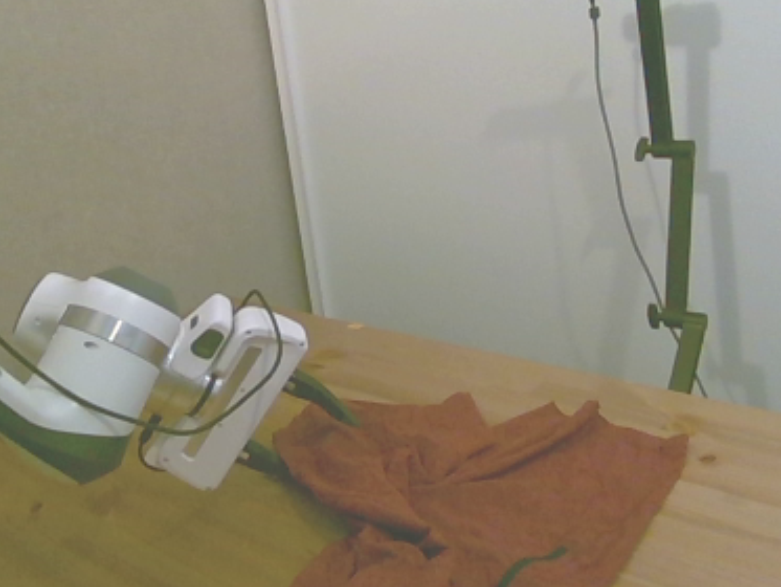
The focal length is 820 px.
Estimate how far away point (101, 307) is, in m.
0.681
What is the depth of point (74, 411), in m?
0.646
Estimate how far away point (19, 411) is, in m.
0.611
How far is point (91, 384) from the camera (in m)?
0.657
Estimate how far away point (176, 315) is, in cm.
71.5
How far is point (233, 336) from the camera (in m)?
0.789
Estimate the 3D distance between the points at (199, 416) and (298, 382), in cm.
10.4
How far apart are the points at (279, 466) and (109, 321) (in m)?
0.284
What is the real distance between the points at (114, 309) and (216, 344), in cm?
13.2
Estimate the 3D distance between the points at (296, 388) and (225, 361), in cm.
8.5
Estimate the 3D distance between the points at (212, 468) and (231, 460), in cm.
2.1
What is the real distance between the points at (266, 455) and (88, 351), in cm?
26.6
